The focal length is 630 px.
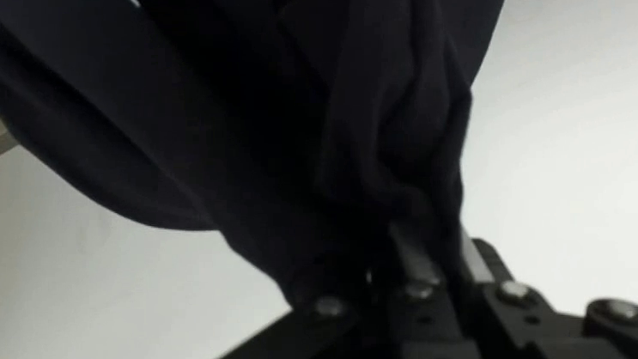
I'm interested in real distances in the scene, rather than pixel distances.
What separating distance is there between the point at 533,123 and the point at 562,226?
19.6 centimetres

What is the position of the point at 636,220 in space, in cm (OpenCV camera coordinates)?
(41.2, 5.3, 82.2)

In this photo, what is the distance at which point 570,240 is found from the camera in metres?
0.844

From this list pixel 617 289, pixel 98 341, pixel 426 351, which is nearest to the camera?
pixel 426 351

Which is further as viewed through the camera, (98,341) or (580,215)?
(98,341)

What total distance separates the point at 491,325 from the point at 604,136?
88.6 centimetres

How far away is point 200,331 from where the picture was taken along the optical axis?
3.239 feet

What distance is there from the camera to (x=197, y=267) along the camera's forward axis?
1075 mm

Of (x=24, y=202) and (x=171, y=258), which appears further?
(x=24, y=202)

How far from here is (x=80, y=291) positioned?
1.163 meters

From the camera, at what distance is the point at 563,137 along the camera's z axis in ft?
3.111

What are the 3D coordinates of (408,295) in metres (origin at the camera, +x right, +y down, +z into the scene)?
(0.018, 0.024, 0.128)

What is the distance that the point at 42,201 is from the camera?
4.596 ft

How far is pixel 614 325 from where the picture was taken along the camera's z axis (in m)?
0.119

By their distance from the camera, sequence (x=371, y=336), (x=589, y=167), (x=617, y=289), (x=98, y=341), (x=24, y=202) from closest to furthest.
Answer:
(x=371, y=336), (x=617, y=289), (x=589, y=167), (x=98, y=341), (x=24, y=202)

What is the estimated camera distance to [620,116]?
929 millimetres

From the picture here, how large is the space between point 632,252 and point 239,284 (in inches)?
22.48

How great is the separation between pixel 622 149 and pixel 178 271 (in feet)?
2.390

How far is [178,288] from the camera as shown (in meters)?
1.063

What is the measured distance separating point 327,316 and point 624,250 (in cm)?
79.3

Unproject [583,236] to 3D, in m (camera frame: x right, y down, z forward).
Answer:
(0.352, 0.076, 0.841)
